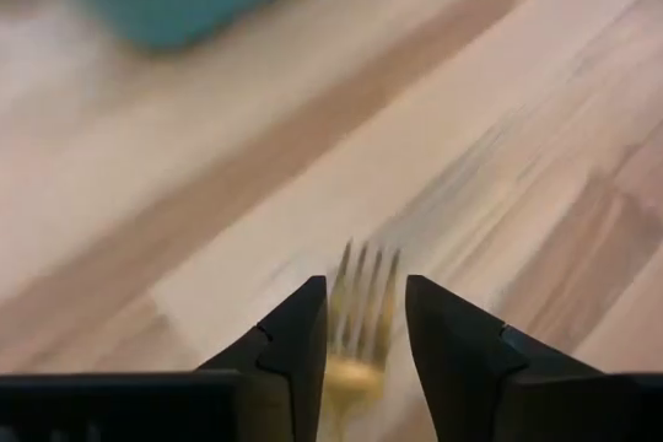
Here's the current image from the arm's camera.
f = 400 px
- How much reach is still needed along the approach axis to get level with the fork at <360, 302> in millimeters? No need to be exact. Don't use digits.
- Forty-three millimetres
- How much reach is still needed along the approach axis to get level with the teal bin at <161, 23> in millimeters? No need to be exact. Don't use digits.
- One hundred eighteen millimetres
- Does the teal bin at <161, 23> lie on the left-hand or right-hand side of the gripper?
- Left
